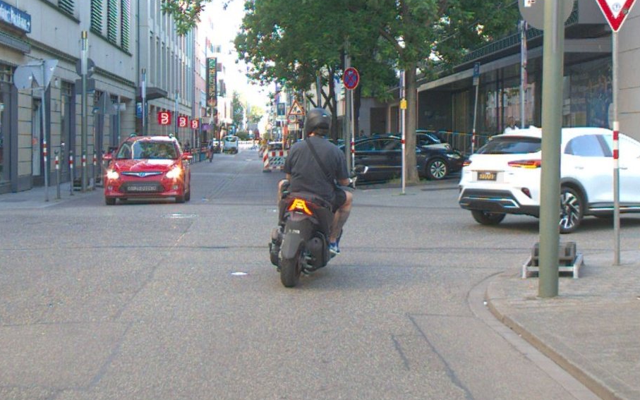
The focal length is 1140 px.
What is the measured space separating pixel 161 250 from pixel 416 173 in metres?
18.9

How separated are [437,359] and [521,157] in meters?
9.34

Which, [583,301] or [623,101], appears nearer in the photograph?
[583,301]

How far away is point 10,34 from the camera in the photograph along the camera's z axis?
3128cm

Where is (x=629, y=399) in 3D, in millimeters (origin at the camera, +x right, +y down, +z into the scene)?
(1748, 1072, 6577)

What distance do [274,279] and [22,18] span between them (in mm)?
22062

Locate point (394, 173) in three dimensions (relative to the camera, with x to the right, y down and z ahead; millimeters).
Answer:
(2128, -718, 32745)

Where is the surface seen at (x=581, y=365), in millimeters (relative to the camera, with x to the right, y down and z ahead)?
(1719, 1032, 7614)

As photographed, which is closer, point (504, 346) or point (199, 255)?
point (504, 346)

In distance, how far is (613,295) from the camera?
1043 cm

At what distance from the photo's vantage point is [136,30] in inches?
2414

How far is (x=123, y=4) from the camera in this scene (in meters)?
56.4

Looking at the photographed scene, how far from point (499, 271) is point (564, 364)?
5.01 meters

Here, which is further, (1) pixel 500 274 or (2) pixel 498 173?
(2) pixel 498 173

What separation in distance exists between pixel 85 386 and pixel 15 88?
86.4ft

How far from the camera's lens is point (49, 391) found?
6.57 metres

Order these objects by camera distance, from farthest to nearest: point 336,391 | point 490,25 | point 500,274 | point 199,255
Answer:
point 490,25 > point 199,255 > point 500,274 > point 336,391

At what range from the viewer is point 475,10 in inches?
1329

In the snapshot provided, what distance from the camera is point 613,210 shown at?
1752 cm

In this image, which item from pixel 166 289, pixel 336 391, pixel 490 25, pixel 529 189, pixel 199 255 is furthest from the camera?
pixel 490 25

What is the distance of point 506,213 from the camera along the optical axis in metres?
17.0

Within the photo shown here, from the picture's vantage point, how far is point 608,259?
13215 mm

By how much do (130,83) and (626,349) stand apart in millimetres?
53555
